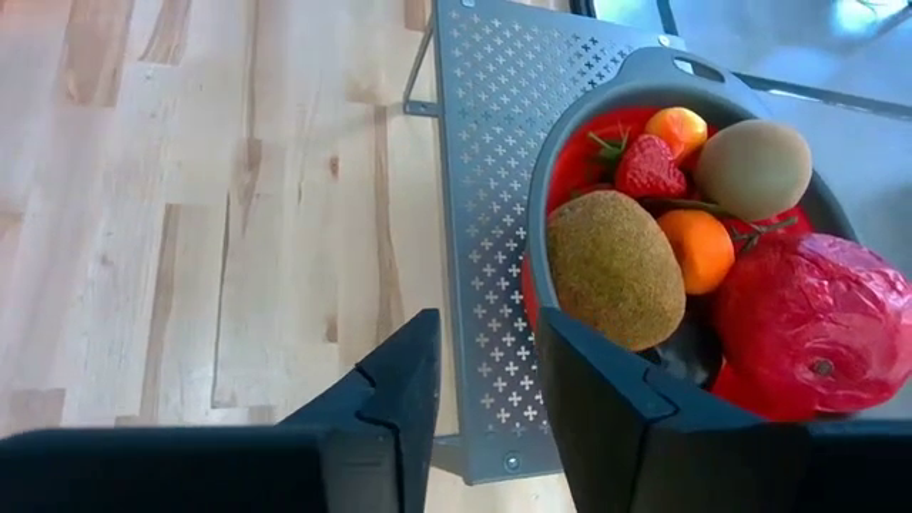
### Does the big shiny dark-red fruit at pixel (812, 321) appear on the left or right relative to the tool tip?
Right, judging by the image.

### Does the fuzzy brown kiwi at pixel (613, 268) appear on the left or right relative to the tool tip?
Right, judging by the image.

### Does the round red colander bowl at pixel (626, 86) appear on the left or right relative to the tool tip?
Right, judging by the image.

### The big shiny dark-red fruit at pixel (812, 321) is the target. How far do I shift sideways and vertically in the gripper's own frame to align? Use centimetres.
Move the gripper 13.4 cm right and 3.5 cm down.

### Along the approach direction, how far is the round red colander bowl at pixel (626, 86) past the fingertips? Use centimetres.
15.3 cm in the pointing direction.

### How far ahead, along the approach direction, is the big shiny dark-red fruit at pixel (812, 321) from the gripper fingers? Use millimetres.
Approx. 68 mm.

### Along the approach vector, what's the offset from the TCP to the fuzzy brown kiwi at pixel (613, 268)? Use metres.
About 0.077 m along the axis.

